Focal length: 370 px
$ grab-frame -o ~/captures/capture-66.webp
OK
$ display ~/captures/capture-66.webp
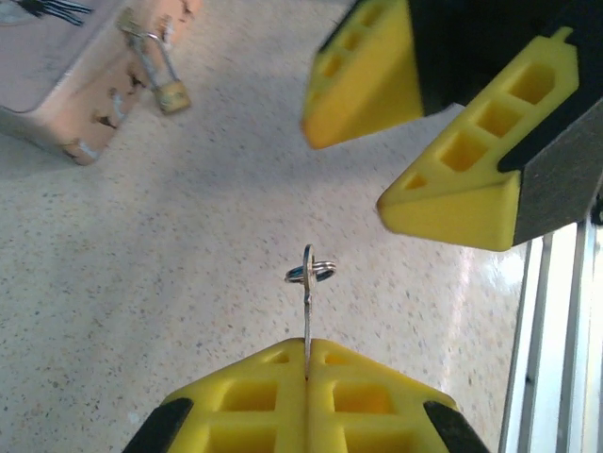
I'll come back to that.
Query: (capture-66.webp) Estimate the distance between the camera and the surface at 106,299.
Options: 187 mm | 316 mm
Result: 316 mm
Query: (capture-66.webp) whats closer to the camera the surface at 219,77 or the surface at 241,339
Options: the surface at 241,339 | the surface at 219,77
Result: the surface at 241,339
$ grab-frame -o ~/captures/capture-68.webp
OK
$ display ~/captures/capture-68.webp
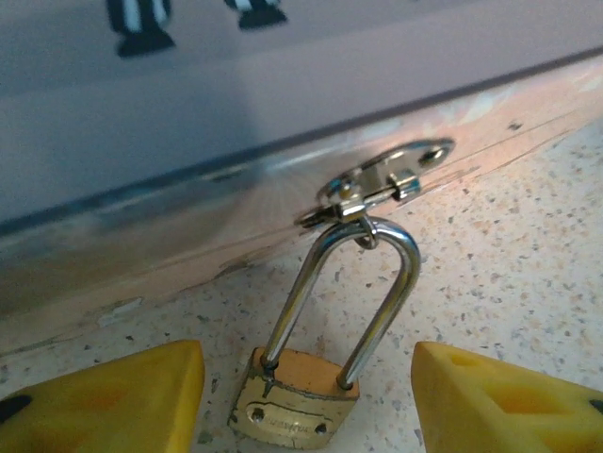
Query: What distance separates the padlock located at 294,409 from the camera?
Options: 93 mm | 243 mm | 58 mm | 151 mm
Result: 93 mm
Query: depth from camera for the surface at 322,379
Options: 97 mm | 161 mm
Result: 97 mm
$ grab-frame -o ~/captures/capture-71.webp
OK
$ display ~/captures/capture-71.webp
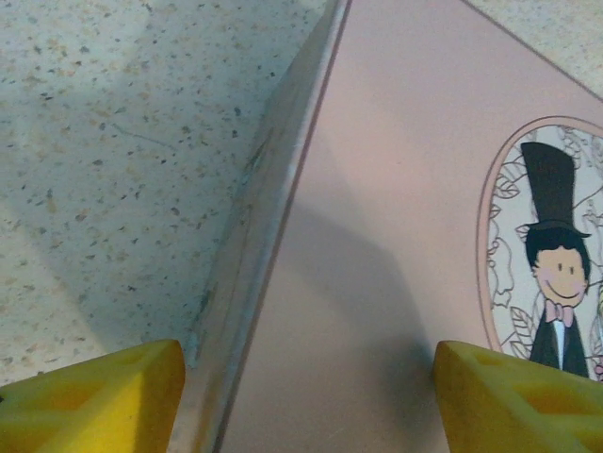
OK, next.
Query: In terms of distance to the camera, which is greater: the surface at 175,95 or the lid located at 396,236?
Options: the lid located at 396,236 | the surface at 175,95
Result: the surface at 175,95
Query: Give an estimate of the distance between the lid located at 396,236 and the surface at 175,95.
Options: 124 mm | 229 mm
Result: 124 mm
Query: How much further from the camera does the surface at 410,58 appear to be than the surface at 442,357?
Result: 22 mm
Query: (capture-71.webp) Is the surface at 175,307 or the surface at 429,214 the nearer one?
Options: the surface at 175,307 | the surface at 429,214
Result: the surface at 429,214
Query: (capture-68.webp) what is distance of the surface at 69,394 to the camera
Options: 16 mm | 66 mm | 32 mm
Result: 66 mm
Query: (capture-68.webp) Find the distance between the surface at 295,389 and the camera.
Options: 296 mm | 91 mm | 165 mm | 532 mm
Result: 91 mm
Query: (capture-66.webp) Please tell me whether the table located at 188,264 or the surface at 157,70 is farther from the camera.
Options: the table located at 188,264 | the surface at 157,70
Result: the surface at 157,70
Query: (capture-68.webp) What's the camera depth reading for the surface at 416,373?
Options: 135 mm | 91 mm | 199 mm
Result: 91 mm
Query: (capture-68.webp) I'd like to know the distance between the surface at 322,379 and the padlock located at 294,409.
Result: 10 mm
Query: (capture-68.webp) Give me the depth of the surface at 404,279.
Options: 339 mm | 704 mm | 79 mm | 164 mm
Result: 79 mm
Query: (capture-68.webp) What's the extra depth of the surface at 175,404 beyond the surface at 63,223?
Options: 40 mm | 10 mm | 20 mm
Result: 40 mm
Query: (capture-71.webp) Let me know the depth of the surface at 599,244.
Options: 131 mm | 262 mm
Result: 131 mm
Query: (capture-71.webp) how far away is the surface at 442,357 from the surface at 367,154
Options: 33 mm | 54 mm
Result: 54 mm
